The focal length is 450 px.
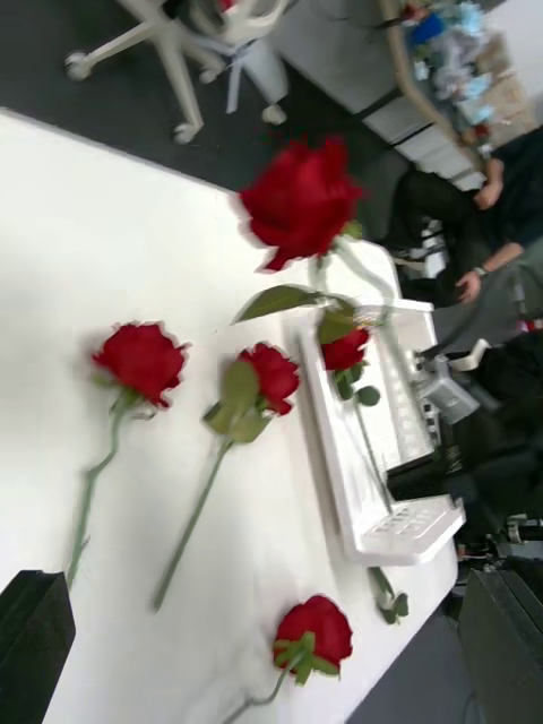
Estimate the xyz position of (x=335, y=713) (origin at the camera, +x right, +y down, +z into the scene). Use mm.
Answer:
(86, 452, 564)

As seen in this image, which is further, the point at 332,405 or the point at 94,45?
the point at 94,45

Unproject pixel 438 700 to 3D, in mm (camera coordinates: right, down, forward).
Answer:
(837, 1674, 2166)

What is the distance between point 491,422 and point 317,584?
36.1cm

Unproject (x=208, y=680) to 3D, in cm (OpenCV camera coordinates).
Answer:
(-6.0, 31.9, 43.9)

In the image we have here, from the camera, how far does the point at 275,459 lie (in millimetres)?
584

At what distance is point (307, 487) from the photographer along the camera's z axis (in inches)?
24.41

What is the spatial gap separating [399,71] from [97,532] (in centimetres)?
181.6

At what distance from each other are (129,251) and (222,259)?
0.468 feet

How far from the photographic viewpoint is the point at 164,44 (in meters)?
1.494

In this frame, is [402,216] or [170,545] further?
[402,216]

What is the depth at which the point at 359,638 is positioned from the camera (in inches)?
24.94

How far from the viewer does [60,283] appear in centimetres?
41.4

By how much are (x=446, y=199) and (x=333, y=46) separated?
1.042 meters

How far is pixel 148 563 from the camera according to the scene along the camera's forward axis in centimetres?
41.8

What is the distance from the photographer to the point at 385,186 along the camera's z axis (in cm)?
312.5

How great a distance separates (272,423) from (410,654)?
2082 millimetres

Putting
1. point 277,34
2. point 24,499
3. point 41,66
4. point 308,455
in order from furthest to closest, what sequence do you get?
point 277,34, point 41,66, point 308,455, point 24,499

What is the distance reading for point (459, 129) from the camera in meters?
2.002

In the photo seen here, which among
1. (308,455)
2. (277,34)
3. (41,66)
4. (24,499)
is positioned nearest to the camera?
(24,499)

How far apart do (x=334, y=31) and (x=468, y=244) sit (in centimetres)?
131.6

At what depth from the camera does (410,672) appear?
2041mm
